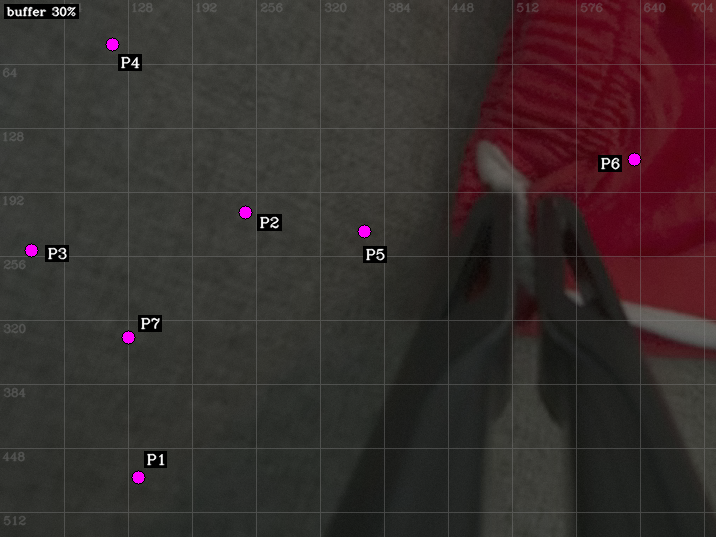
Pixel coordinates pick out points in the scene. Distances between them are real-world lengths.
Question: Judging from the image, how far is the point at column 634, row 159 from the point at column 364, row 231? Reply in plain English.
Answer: ~5.4 centimetres

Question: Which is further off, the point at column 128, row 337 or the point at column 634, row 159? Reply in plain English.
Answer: The point at column 634, row 159, by depth.

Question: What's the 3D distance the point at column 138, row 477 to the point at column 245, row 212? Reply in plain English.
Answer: It's about 3.2 centimetres.

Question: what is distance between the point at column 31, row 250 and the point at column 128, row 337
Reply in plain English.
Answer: They're about 1.4 centimetres apart.

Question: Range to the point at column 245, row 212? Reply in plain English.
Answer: Maybe 9.1 centimetres.

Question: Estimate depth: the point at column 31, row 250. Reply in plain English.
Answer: Estimated at 8.0 centimetres.

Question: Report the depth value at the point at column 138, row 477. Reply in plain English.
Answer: I'd estimate 8.4 centimetres.

